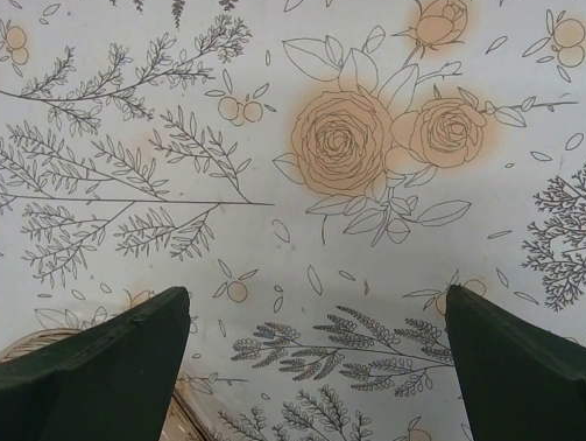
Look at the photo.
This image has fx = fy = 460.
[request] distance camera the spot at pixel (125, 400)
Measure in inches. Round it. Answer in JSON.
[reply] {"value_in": 4}
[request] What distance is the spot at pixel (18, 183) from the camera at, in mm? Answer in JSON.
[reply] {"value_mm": 221}
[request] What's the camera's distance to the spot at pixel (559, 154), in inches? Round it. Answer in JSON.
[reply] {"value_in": 6}
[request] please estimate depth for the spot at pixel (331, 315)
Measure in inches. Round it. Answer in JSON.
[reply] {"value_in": 7}
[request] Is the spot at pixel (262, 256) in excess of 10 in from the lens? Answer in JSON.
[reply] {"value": false}
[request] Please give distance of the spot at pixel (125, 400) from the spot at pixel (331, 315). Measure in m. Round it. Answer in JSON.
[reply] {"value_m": 0.10}
